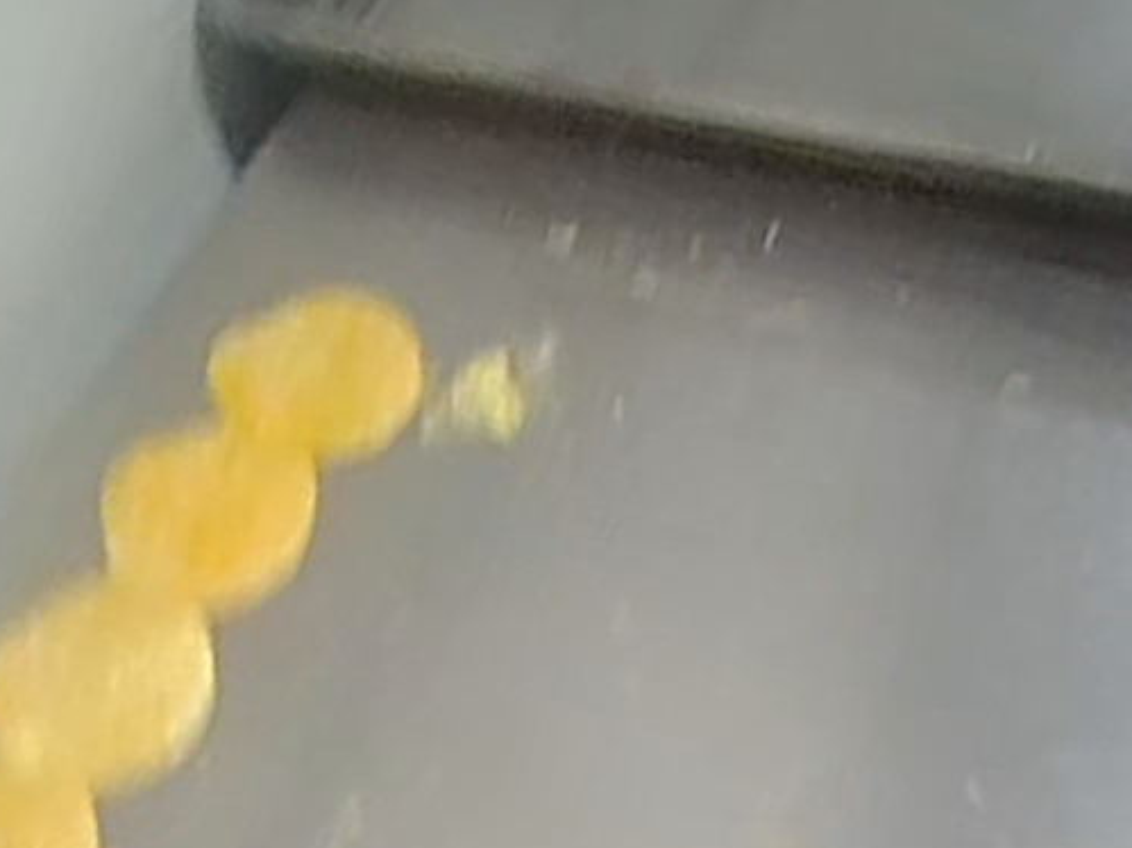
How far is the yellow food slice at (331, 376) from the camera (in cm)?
71.1
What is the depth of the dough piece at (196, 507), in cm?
67.6
